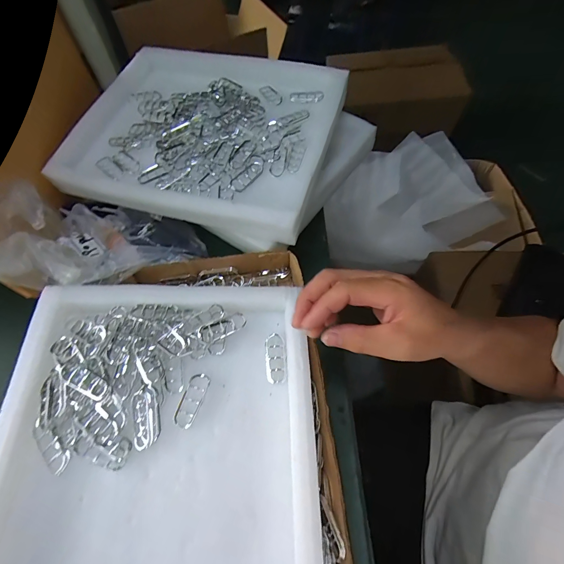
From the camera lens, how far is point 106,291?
0.352m

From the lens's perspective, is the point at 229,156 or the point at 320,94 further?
the point at 320,94

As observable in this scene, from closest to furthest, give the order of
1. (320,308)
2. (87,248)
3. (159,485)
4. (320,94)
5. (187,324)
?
(320,308) → (159,485) → (187,324) → (87,248) → (320,94)

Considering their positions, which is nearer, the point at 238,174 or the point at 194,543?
the point at 194,543

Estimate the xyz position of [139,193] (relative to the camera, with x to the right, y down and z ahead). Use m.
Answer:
(-0.178, -0.111, 0.404)

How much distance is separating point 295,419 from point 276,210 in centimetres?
22.7

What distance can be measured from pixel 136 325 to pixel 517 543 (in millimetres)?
407

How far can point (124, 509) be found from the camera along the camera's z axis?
0.284m

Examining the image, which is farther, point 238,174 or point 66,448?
point 238,174

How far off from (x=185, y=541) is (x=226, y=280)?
10.72 inches

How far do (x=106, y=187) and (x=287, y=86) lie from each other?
29.2 cm

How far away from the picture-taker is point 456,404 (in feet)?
1.664

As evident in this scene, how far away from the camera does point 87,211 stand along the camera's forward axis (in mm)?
425

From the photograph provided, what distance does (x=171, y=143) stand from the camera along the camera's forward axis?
1.465 ft

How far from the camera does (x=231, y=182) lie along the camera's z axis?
41.6 cm

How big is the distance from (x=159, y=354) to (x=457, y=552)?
0.381 m

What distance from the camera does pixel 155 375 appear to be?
0.322 meters

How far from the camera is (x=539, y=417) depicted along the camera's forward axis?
40.4cm

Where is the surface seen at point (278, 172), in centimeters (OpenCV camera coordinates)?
(-0.4, -14.3, 42.2)

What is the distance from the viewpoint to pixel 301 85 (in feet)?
1.563

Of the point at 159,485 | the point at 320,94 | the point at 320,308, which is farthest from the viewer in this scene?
the point at 320,94

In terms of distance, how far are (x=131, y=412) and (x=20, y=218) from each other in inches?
10.27

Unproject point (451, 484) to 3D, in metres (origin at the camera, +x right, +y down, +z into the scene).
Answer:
(0.219, 0.262, 0.419)
